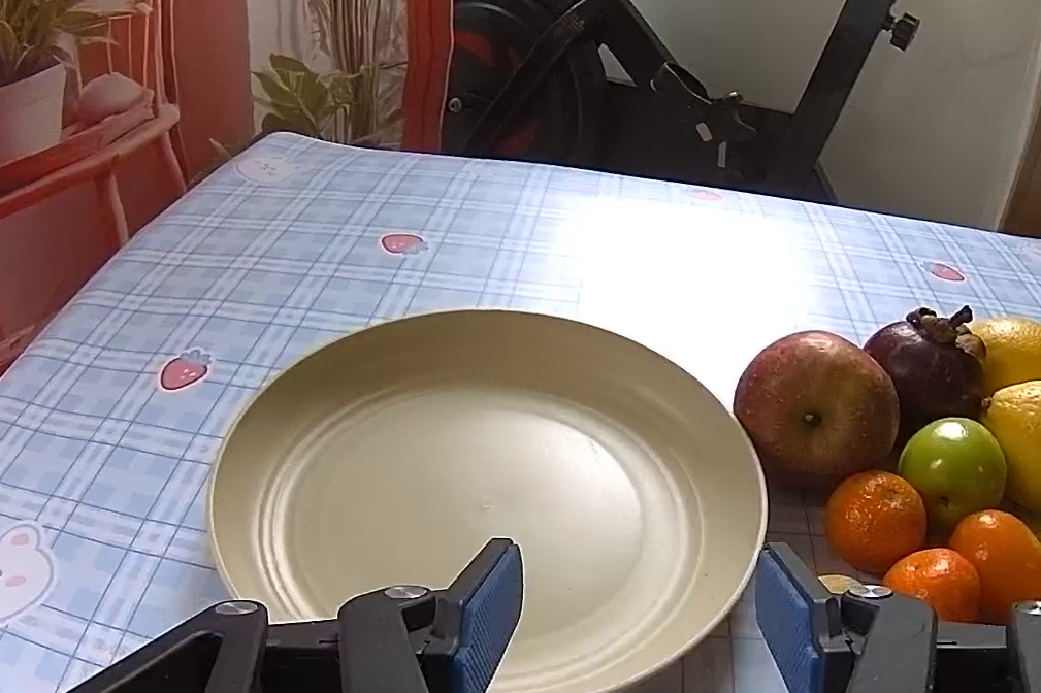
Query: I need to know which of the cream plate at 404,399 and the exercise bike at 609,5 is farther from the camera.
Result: The exercise bike
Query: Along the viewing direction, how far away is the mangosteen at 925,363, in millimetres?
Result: Approximately 310 millimetres
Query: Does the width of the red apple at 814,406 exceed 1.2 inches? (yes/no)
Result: Yes
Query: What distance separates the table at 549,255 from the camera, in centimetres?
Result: Approximately 44.5 centimetres
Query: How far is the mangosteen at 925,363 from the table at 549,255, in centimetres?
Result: Approximately 22.9 centimetres
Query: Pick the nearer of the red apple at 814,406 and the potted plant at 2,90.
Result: The red apple
